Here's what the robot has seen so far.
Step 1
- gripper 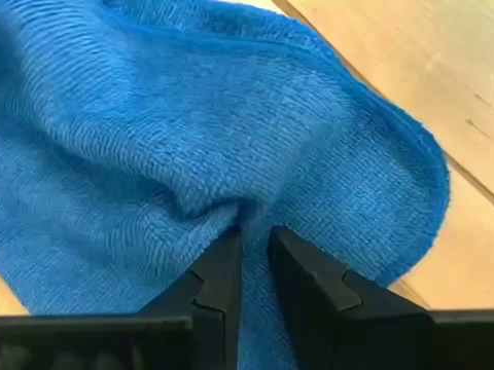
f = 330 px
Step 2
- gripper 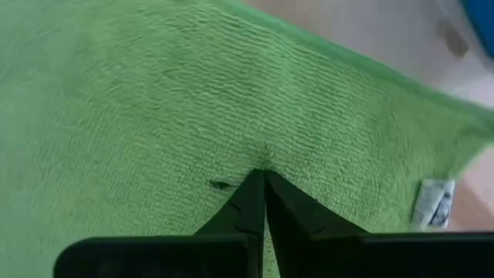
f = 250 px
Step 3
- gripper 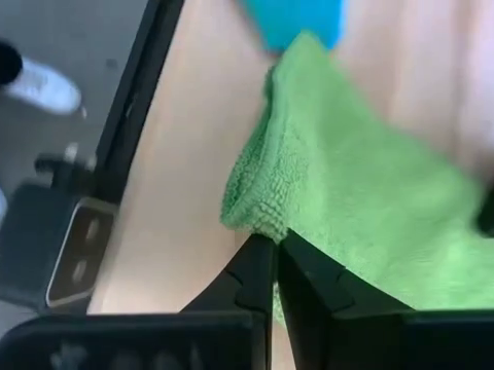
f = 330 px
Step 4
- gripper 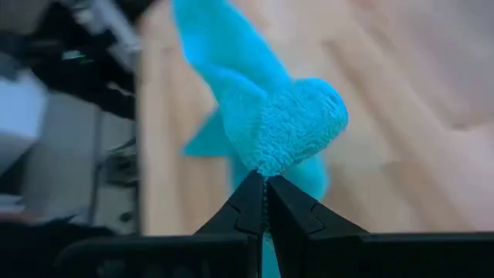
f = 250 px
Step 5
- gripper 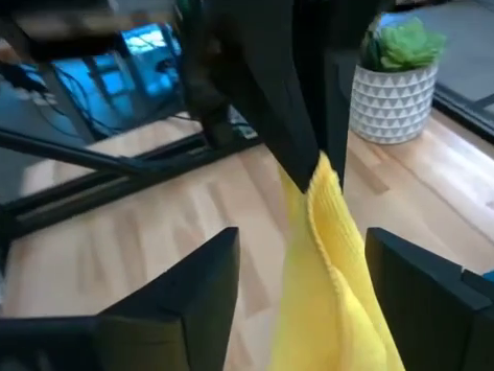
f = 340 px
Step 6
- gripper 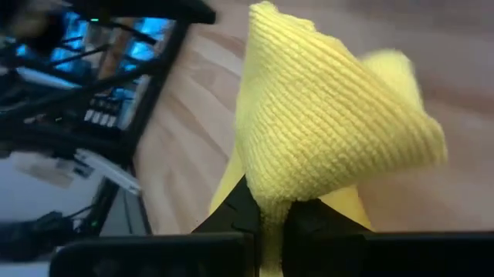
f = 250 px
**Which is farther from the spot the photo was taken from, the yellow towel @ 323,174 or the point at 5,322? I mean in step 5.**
The yellow towel @ 323,174 is farther.

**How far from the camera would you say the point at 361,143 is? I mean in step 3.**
That's 0.199 m.

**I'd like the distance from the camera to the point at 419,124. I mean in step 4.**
Approximately 0.204 m.

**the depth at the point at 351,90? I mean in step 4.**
Close to 0.246 m.

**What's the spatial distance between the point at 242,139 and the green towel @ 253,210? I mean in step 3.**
Somewhere around 0.095 m.

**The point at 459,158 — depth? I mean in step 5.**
It's 0.487 m away.

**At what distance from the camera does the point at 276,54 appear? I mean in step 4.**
Somewhere near 0.318 m.

